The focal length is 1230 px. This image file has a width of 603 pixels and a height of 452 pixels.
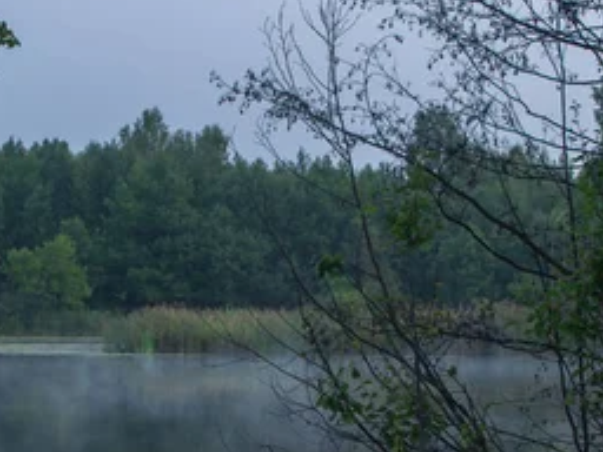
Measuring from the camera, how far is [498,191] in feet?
28.3

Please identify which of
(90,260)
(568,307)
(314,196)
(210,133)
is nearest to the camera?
(568,307)

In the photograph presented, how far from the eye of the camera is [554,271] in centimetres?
864

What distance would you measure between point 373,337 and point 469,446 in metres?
0.95

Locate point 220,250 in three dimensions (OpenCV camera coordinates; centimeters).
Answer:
(-271, 83, 4079)

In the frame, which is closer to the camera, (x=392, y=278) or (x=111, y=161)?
(x=392, y=278)

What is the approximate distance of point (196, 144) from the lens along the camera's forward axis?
202 feet

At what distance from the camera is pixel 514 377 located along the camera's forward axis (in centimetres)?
2156

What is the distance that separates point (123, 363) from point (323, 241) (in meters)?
21.6

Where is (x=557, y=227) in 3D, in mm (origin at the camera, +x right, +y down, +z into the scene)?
(1684, 12, 8319)

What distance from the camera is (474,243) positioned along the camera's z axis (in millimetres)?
8950

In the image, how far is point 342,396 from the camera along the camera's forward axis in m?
7.56

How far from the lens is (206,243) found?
4518cm

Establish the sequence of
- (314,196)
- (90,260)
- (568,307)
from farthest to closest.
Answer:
(90,260) → (314,196) → (568,307)

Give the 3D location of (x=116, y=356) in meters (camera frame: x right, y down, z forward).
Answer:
(-5.39, 3.81, 35.36)

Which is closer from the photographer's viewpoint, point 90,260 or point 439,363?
point 439,363

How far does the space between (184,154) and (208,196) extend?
48.5ft

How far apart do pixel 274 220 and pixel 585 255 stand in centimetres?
211

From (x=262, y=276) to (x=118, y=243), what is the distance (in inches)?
1126

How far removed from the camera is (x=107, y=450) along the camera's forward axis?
17.2 m

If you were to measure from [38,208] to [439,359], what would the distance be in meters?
60.1

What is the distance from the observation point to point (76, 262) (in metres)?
59.5

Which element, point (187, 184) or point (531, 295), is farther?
point (187, 184)
